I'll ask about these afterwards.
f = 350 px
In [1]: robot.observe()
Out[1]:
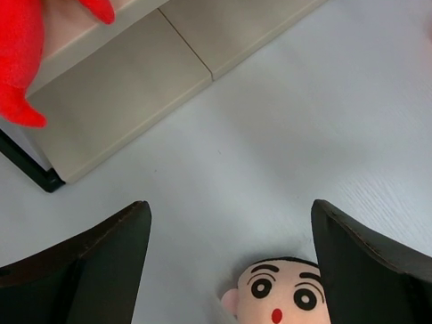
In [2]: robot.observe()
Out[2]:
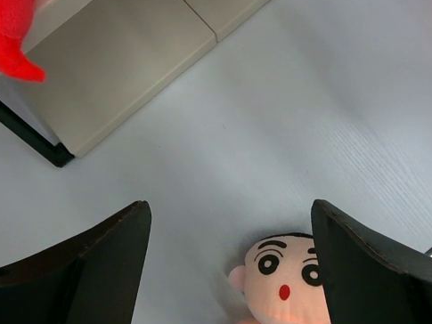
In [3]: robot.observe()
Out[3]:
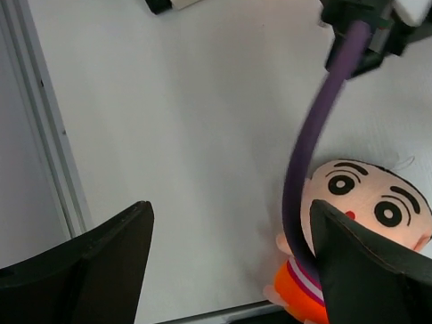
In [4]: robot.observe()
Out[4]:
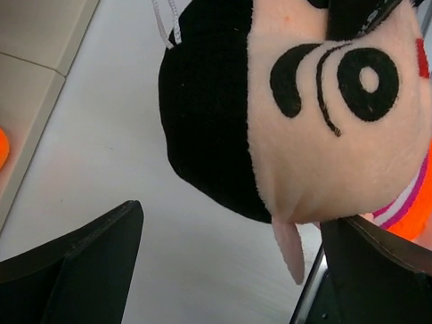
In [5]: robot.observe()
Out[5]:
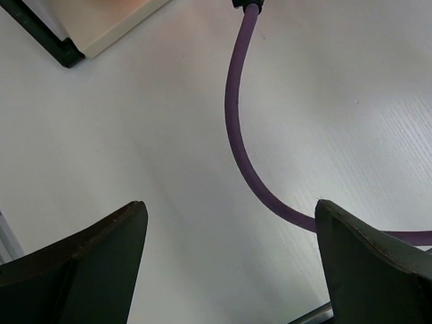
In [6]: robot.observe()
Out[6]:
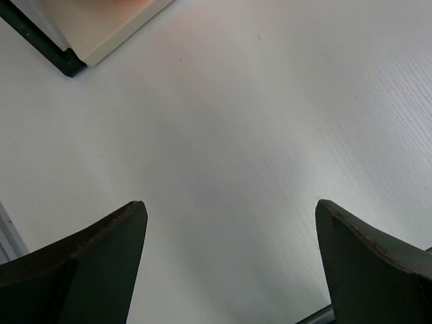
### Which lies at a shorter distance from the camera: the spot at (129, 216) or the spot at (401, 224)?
The spot at (129, 216).

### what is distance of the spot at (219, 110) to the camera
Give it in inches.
14.4 inches.

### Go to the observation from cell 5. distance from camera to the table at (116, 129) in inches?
14.8 inches.

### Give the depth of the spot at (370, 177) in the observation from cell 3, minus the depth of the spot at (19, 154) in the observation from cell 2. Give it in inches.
-5.8 inches.

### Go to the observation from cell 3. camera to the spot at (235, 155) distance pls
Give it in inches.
15.5 inches.

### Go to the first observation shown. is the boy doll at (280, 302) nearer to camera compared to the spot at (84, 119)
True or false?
True.

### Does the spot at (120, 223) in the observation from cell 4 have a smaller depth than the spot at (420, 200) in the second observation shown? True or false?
True.

